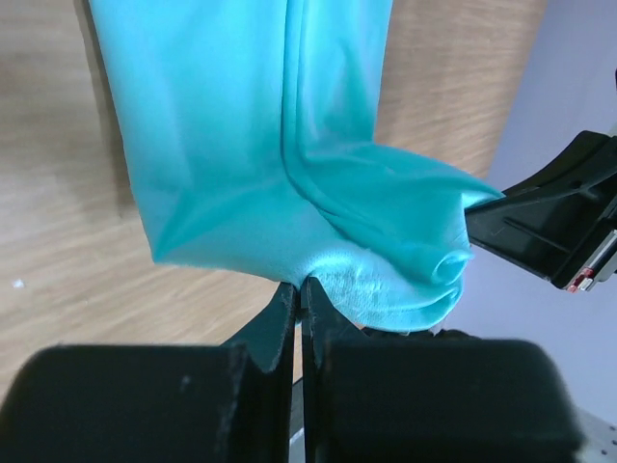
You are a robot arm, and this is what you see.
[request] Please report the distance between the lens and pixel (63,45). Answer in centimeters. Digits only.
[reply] 16.0
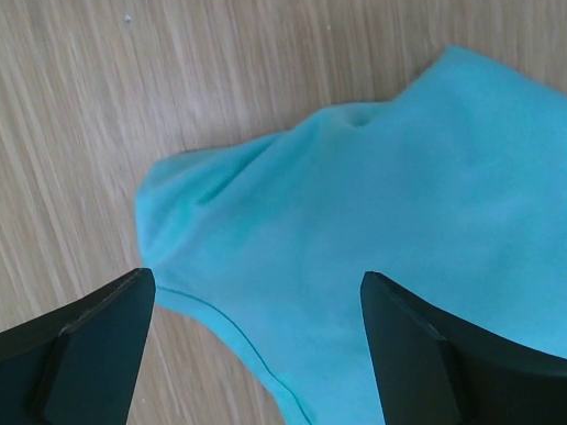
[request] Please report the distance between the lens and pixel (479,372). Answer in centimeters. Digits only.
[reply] 7.1
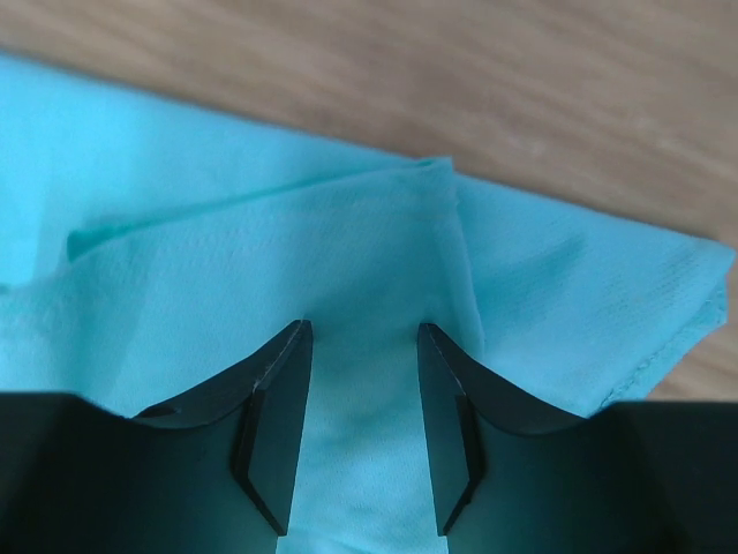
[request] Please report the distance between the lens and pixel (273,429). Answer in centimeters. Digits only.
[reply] 9.3
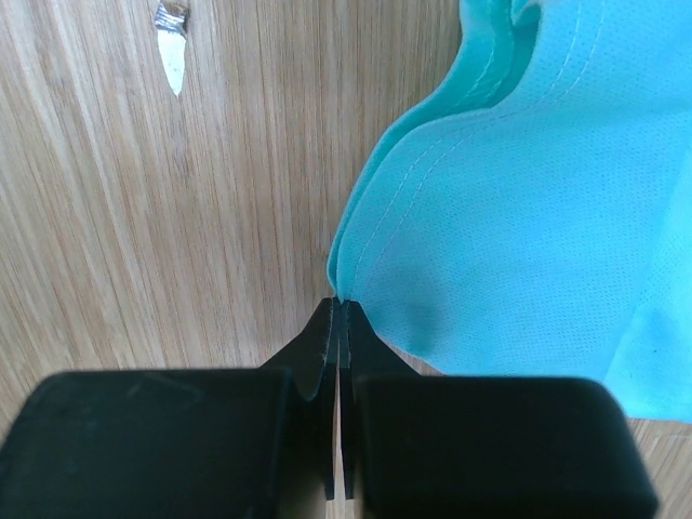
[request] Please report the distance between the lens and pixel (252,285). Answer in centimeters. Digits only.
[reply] 14.7
